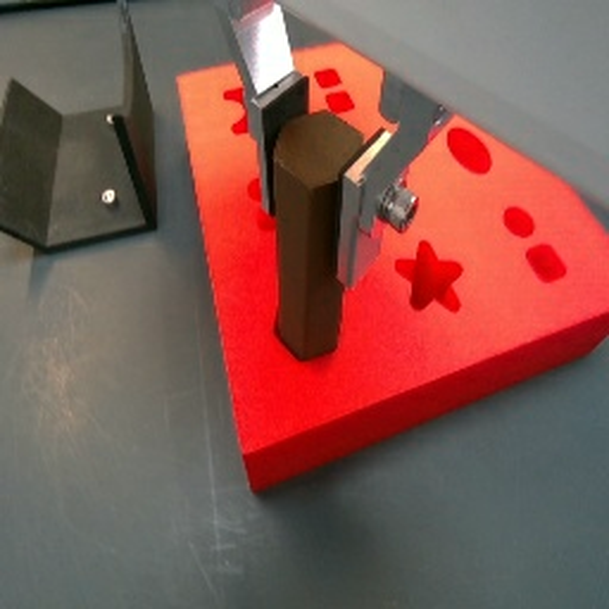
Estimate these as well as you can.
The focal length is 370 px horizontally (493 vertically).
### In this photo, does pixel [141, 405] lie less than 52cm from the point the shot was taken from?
Yes

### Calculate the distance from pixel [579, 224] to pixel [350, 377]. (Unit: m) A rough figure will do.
Approximately 0.16m

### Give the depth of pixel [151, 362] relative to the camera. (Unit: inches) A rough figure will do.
Approximately 9in

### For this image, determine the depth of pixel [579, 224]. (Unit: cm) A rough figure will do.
Approximately 21cm

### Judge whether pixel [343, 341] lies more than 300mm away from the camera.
No

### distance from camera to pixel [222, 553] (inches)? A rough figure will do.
Approximately 7in

